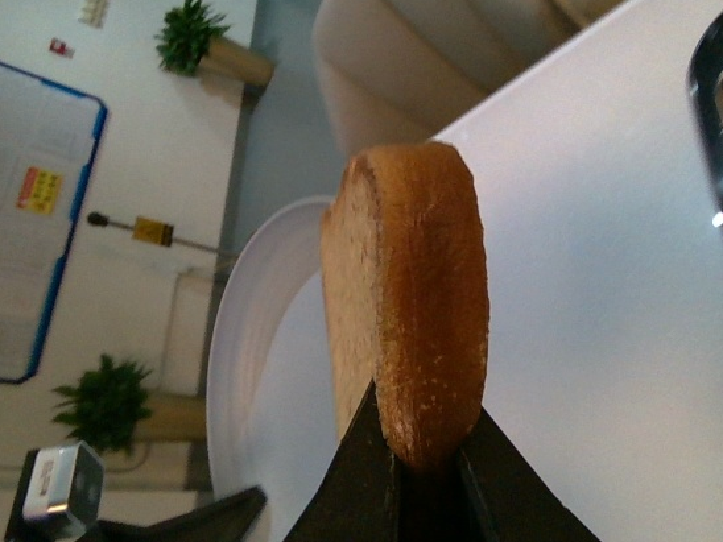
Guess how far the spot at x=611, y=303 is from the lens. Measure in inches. 19.4 inches
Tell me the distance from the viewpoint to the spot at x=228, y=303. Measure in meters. 0.345 meters
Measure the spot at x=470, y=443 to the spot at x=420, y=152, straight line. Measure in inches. 1.8 inches
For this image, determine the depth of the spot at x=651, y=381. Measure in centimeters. 44.4 centimeters
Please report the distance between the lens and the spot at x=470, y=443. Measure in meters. 0.076 meters
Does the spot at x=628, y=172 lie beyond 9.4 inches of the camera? yes
